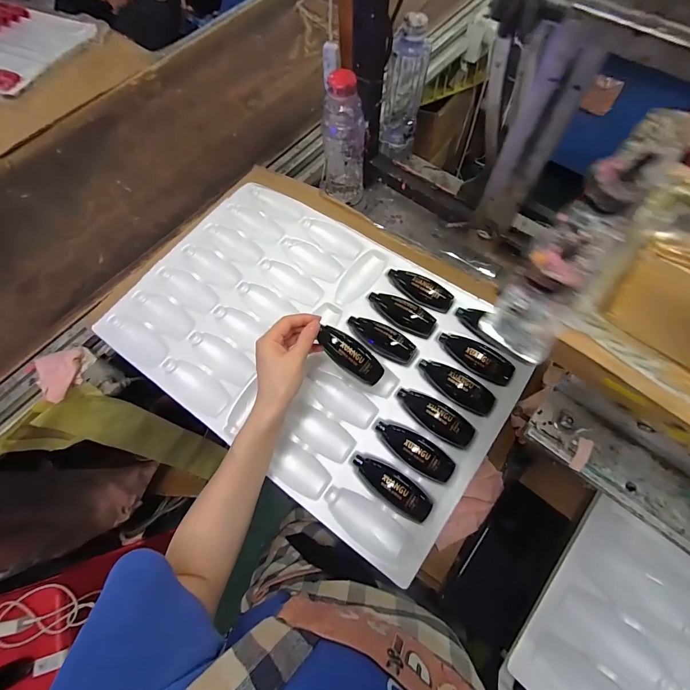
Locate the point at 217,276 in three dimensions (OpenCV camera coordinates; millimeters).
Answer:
(-197, -105, 558)

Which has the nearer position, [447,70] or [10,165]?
[10,165]

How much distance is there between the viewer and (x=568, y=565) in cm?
36.7

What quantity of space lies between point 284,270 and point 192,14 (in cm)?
125.1

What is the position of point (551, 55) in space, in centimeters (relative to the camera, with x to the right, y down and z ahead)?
(19.5, -27.3, 34.2)

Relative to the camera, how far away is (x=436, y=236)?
0.62 metres

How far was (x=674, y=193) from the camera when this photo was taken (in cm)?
22.5

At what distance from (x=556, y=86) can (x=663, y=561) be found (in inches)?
18.95

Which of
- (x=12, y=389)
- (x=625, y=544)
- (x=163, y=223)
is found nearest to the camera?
(x=625, y=544)

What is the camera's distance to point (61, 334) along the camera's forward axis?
1.991 ft

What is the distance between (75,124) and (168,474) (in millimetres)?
976

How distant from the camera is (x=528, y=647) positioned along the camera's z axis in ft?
1.11

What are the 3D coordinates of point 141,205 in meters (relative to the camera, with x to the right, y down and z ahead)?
(-0.408, -0.280, 0.724)

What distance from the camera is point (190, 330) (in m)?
0.53

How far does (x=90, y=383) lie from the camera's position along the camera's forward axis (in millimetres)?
597

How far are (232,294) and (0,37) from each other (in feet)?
3.51

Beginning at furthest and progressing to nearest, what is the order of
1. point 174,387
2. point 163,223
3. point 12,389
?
point 163,223 > point 12,389 > point 174,387

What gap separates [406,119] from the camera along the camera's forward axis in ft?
1.85

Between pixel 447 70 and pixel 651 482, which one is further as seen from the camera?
pixel 447 70

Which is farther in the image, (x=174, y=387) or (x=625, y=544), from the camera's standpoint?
(x=174, y=387)

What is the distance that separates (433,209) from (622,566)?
0.51 meters

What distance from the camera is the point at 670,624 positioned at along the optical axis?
346mm

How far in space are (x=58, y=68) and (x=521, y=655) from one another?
1.41 meters
